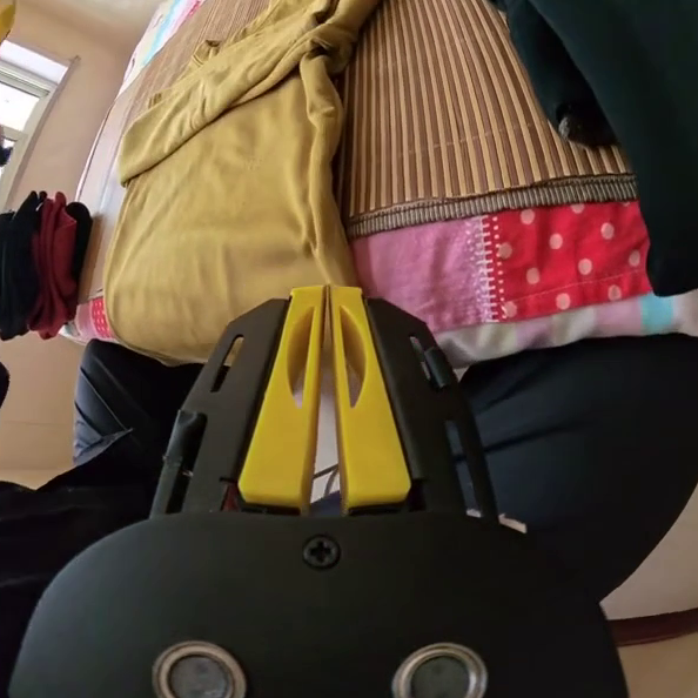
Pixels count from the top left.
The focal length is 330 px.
Query: What's the distance from my viewpoint to the spot at (371, 128)? Reply in plain English.
Result: The depth of the spot at (371, 128) is 29.6 centimeters.
Query: What's the range from the camera to the spot at (549, 168)? Reply in plain English.
Result: The distance from the camera to the spot at (549, 168) is 20.9 centimeters.
Query: Quick one: depth of the spot at (597, 284)? Reply in plain English.
Result: The spot at (597, 284) lies at roughly 20.7 centimeters from the camera.
